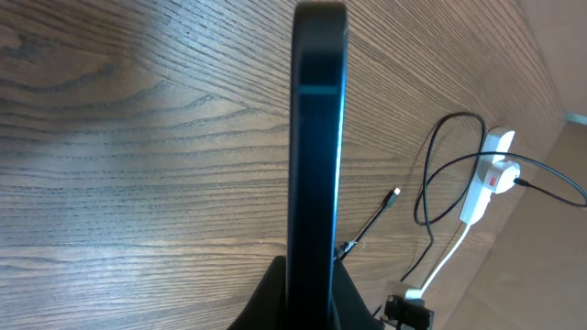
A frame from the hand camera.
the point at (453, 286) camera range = 836mm
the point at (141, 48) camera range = 173mm
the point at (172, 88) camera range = 192mm
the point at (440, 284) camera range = 751mm
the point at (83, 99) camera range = 167mm
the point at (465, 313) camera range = 957mm
